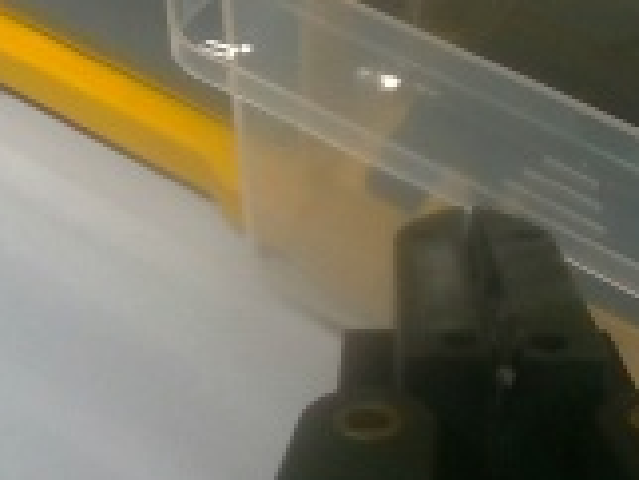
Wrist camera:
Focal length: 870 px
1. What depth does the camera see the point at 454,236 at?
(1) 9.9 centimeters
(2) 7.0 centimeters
1
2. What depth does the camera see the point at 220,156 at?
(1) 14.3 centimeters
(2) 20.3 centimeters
2
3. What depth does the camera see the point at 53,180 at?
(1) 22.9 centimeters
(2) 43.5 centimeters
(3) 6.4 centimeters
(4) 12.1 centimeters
1
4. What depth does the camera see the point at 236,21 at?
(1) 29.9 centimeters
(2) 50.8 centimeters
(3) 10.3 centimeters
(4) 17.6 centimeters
3
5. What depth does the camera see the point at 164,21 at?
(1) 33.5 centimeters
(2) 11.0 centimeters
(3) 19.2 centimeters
3
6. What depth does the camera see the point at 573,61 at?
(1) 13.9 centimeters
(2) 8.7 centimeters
1
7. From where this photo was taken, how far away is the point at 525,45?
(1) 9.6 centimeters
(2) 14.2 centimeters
2
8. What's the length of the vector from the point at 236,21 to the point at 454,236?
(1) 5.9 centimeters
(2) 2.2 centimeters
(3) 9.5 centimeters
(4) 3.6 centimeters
4
